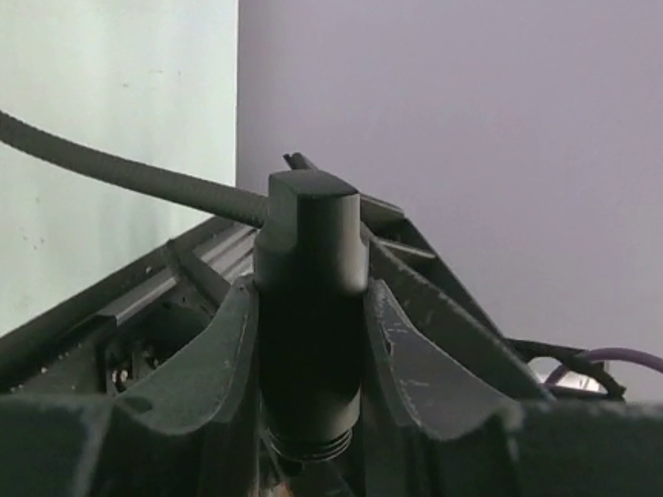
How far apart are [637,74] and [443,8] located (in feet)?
0.831

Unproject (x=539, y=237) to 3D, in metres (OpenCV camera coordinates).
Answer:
(0.279, -0.015, 0.810)

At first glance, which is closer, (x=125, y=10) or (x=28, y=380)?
(x=28, y=380)

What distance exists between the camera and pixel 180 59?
1.990 feet

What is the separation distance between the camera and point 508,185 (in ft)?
2.623

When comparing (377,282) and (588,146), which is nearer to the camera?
(377,282)

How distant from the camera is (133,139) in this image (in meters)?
0.536

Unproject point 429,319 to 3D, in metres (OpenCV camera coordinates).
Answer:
(0.034, 0.024, 0.209)

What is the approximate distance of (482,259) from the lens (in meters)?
0.834

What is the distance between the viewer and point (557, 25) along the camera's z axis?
2.403ft

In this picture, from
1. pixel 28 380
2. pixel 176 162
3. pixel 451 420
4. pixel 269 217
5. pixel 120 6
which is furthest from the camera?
pixel 176 162

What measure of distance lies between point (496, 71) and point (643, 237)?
289 mm

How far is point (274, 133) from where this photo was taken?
2.775 ft

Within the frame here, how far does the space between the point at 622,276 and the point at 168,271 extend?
0.582 m

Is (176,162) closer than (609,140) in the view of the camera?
Yes

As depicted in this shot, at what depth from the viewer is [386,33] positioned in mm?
777

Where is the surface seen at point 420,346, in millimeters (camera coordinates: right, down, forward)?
(15, 17, 105)

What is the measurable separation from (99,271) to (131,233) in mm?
57

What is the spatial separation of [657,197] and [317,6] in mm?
507

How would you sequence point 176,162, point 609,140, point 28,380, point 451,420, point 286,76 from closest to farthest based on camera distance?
1. point 451,420
2. point 28,380
3. point 176,162
4. point 609,140
5. point 286,76

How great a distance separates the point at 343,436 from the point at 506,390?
89 mm

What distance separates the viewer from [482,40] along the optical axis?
75.6 cm

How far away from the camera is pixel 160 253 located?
2.064 ft
